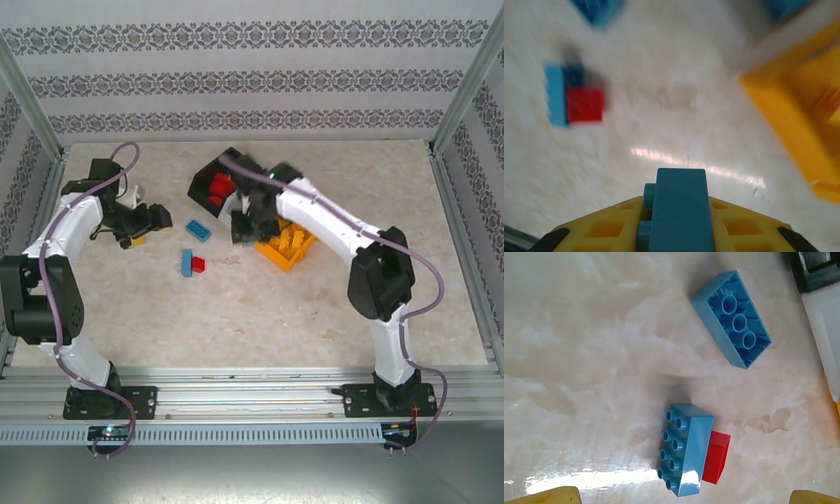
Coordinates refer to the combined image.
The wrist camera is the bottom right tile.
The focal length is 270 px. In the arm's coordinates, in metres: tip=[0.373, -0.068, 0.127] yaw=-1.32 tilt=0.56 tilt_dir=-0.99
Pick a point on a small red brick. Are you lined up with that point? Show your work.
Small red brick: pixel (715, 455)
Going straight down, the gripper lands at: (602, 412)
Gap right in the picture ≈ 0.073 m
Gap up in the picture ≈ -0.036 m
Picture right, in the arm's axes = (cos(yaw), sin(yaw)) = (cos(-1.32), sin(-1.32)) = (0.248, -0.969)
Picture up, in the arm's axes = (-sin(yaw), cos(yaw)) = (0.969, 0.248)
Move = gap right * picture right + gap up * picture up = 0.073 * (0.248, -0.969) + (-0.036) * (0.969, 0.248) = (-0.017, -0.080) m
Target = tip + move = (0.373, -0.068) + (-0.017, -0.080) = (0.356, -0.148) m
Length of the move = sqrt((-0.017)^2 + (-0.080)^2) = 0.082 m
Lined up (within 0.02 m)? 0.082 >= 0.02, so no
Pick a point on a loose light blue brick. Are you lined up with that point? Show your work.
Loose light blue brick: pixel (684, 449)
Going straight down, the gripper lands at: (602, 412)
Gap right in the picture ≈ 0.048 m
Gap up in the picture ≈ -0.027 m
Picture right, in the arm's axes = (cos(yaw), sin(yaw)) = (cos(-1.32), sin(-1.32)) = (0.248, -0.969)
Picture up, in the arm's axes = (-sin(yaw), cos(yaw)) = (0.969, 0.248)
Move = gap right * picture right + gap up * picture up = 0.048 * (0.248, -0.969) + (-0.027) * (0.969, 0.248) = (-0.014, -0.053) m
Target = tip + move = (0.373, -0.068) + (-0.014, -0.053) = (0.359, -0.121) m
Length of the move = sqrt((-0.014)^2 + (-0.053)^2) = 0.055 m
Lined up (within 0.02 m)? 0.055 >= 0.02, so no
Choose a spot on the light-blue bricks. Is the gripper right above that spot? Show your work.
Light-blue bricks: pixel (731, 318)
Going straight down, the gripper lands at: (602, 412)
Gap right in the picture ≈ 0.087 m
Gap up in the picture ≈ 0.062 m
Picture right, in the arm's axes = (cos(yaw), sin(yaw)) = (cos(-1.32), sin(-1.32)) = (0.248, -0.969)
Picture up, in the arm's axes = (-sin(yaw), cos(yaw)) = (0.969, 0.248)
Move = gap right * picture right + gap up * picture up = 0.087 * (0.248, -0.969) + 0.062 * (0.969, 0.248) = (0.082, -0.069) m
Target = tip + move = (0.373, -0.068) + (0.082, -0.069) = (0.455, -0.137) m
Length of the move = sqrt(0.082^2 + (-0.069)^2) = 0.107 m
Lined up (within 0.02 m)? 0.107 >= 0.02, so no
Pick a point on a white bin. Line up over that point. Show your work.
White bin: pixel (823, 331)
Going straight down, the gripper lands at: (602, 412)
Gap right in the picture ≈ 0.174 m
Gap up in the picture ≈ 0.054 m
Picture right, in the arm's axes = (cos(yaw), sin(yaw)) = (cos(-1.32), sin(-1.32)) = (0.248, -0.969)
Picture up, in the arm's axes = (-sin(yaw), cos(yaw)) = (0.969, 0.248)
Move = gap right * picture right + gap up * picture up = 0.174 * (0.248, -0.969) + 0.054 * (0.969, 0.248) = (0.095, -0.155) m
Target = tip + move = (0.373, -0.068) + (0.095, -0.155) = (0.468, -0.223) m
Length of the move = sqrt(0.095^2 + (-0.155)^2) = 0.182 m
Lined up before moving (within 0.02 m)? 0.182 >= 0.02, so no
